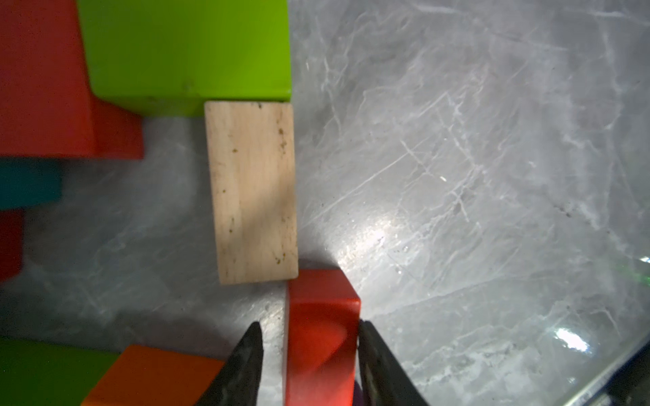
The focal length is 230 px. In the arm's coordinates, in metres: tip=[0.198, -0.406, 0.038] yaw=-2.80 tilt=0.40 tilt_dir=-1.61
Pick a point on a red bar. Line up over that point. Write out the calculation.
Red bar: at (320, 337)
Spot straight below the gripper: (317, 332)
Offset right in the image ≈ -0.001 m
Offset up in the image ≈ 0.004 m
Image right, in the arm's axes = (cos(yaw), sin(yaw)) = (cos(-2.80), sin(-2.80)) = (-0.942, -0.335)
Image up, in the arm's axes = (-sin(yaw), cos(yaw)) = (0.335, -0.942)
Move = offset right × image right + offset up × image up = -0.001 × (-0.942, -0.335) + 0.004 × (0.335, -0.942) = (0.002, -0.003) m
Goal = tip + move = (0.198, -0.406) + (0.002, -0.003) = (0.200, -0.409) m
Length of the move = √(0.002² + (-0.003)²) = 0.004 m
Already lined up (within 0.02 m)? 0.004 < 0.02, so yes
